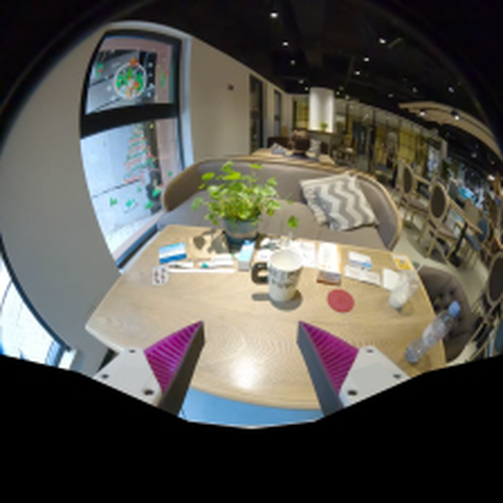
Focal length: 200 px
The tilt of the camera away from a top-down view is 52 deg.
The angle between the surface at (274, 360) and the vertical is 90 deg.
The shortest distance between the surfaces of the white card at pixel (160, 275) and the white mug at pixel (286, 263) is 11 inches.
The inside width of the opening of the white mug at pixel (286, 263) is 3 inches.
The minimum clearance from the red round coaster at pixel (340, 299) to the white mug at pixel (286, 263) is 4 inches.
